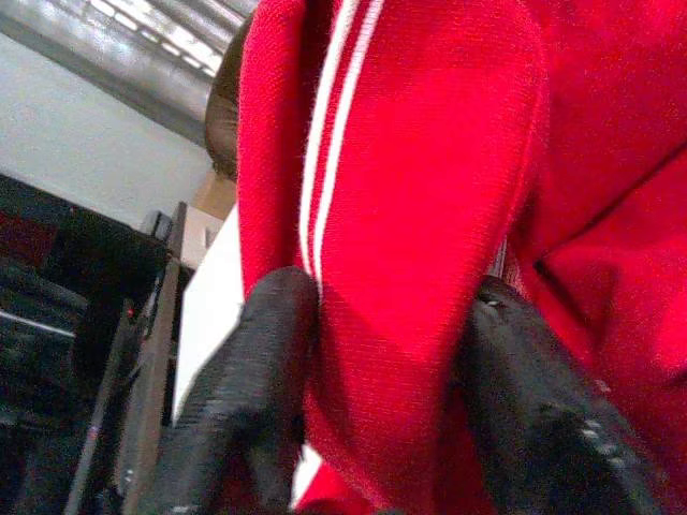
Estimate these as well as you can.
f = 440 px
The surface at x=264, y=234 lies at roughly 10.3 cm from the camera.
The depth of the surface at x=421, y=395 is 7.7 cm.
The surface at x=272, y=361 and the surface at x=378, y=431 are 2.7 cm apart.
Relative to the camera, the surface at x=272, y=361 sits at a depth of 6.5 cm.
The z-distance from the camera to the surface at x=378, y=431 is 7.9 cm.
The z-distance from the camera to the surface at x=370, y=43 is 8.6 cm.
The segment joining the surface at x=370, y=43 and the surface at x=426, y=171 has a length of 2.8 cm.
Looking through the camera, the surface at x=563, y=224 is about 10.5 cm away.
